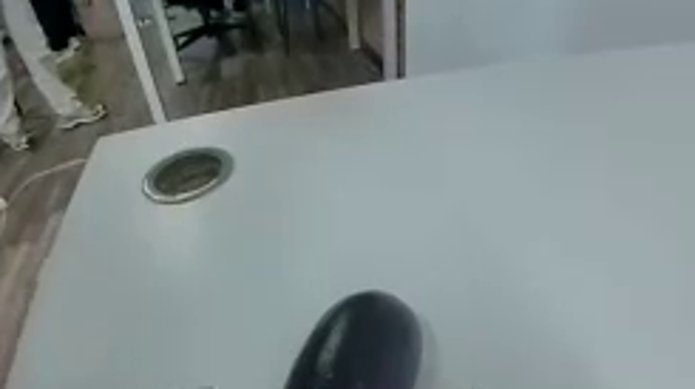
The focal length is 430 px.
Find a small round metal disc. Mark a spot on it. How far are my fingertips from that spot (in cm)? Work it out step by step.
Where the fingertips would meet: pixel (314, 387), depth: about 10.7 cm
Small round metal disc: pixel (180, 177), depth: about 30.9 cm
Forward = object depth - fingertip depth = 30.9 - 10.7 = 20.2 cm
Right of the fingertips: about -11.4 cm
Down from the fingertips: about -6.0 cm
Total distance = sqrt(forward^2 + right^2 + down^2) = sqrt(20.2^2 + (-11.4)^2 + (-6.0)^2) = 24.0 cm
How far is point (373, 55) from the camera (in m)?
2.686
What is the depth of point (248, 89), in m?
2.484
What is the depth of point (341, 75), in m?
2.539
